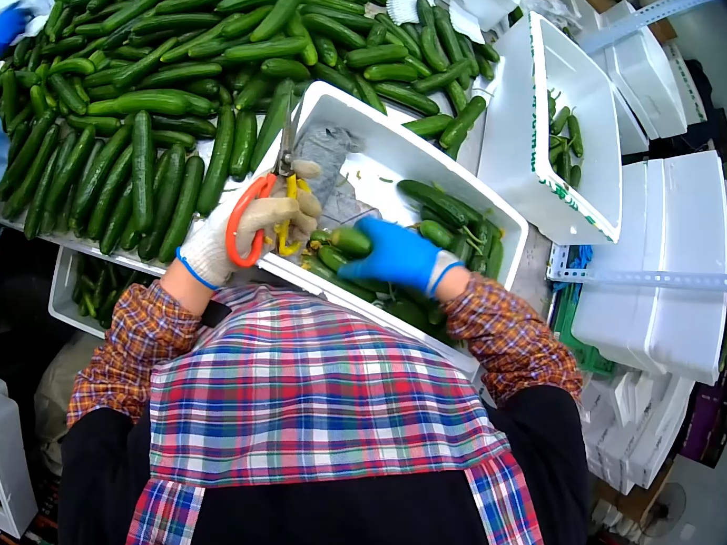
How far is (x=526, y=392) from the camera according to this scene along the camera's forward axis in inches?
11.89

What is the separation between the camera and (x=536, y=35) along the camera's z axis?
1.532 ft

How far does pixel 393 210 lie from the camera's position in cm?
54.6

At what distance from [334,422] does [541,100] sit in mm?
587

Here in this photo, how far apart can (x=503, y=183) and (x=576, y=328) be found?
0.396 meters

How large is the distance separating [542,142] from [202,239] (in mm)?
520

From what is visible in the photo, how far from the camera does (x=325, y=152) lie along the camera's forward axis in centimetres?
44.1

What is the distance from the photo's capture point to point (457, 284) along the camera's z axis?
36.7cm

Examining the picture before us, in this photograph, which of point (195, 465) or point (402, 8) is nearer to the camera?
point (195, 465)

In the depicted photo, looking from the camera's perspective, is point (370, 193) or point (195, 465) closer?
point (195, 465)

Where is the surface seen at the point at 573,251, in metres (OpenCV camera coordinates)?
(0.517, -0.052, 0.669)

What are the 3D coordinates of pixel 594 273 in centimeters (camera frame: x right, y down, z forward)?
(52.6, -0.2, 59.2)

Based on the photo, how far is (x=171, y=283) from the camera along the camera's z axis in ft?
0.975

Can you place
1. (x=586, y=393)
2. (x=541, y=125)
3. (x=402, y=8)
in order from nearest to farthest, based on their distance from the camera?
1. (x=541, y=125)
2. (x=402, y=8)
3. (x=586, y=393)

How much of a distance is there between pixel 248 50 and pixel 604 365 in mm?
1152

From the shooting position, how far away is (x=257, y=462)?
16.2 centimetres

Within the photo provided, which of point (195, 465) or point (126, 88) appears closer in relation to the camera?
point (195, 465)

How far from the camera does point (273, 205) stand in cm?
29.8

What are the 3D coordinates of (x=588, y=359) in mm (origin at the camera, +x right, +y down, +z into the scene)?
(636, 231, 717)

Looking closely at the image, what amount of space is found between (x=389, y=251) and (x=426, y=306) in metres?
0.126

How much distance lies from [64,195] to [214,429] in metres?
0.488

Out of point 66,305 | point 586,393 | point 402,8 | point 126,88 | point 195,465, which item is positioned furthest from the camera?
point 586,393

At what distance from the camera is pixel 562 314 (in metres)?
0.666
